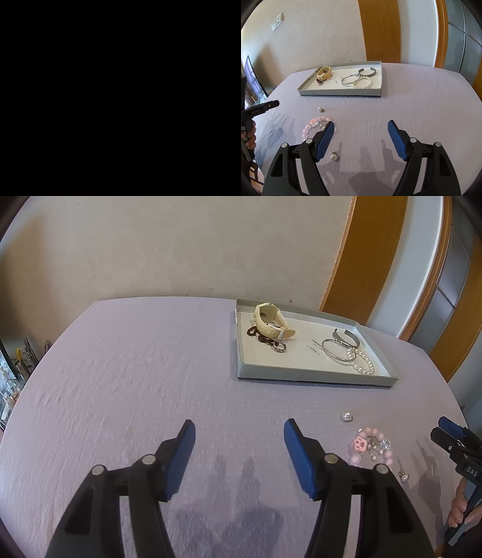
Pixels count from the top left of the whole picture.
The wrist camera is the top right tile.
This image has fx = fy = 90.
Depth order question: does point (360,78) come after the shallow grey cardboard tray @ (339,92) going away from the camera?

yes

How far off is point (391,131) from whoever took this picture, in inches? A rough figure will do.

~4 inches

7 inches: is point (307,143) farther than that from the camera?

no

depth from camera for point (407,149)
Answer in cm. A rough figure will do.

~6 centimeters

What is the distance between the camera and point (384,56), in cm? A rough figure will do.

~39 centimeters

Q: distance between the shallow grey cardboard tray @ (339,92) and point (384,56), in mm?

~278 millimeters

